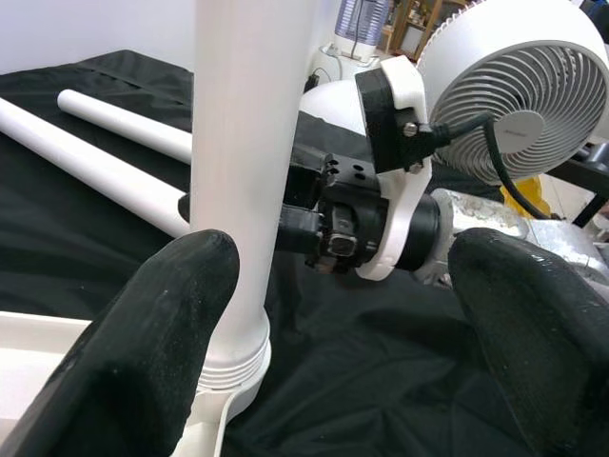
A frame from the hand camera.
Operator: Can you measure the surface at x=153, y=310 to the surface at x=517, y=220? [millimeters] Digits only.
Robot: 207
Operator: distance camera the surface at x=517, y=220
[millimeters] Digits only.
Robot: 213
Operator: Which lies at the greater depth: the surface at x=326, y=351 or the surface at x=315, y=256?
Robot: surface at x=326, y=351
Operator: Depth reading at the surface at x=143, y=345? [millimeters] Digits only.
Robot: 59
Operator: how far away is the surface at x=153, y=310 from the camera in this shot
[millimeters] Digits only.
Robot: 63
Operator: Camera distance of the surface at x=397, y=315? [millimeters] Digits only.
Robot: 322
